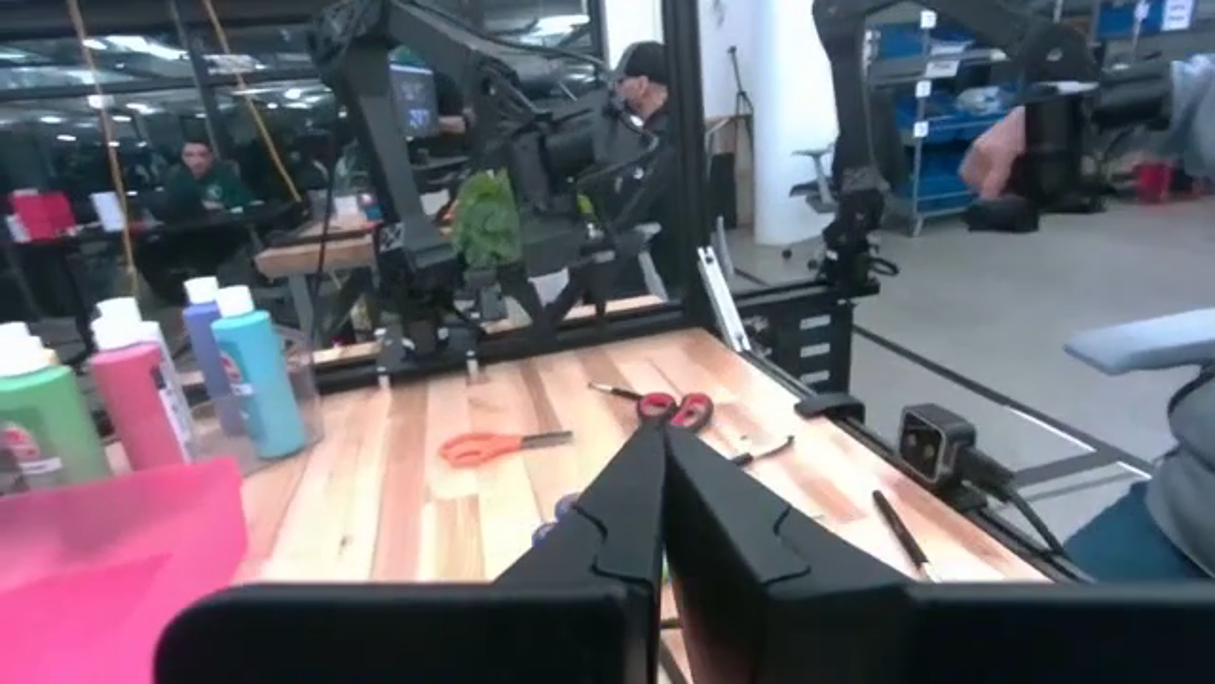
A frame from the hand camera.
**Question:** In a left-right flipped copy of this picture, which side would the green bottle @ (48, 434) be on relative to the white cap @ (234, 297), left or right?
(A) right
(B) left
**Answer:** (A) right

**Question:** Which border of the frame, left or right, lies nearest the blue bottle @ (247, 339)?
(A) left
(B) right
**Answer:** (A) left

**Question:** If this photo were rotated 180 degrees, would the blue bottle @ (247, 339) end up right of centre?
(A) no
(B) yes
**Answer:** (B) yes

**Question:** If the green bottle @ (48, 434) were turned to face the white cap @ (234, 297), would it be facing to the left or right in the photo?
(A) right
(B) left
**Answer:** (A) right

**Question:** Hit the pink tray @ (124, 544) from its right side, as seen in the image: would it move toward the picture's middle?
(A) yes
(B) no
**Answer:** (B) no

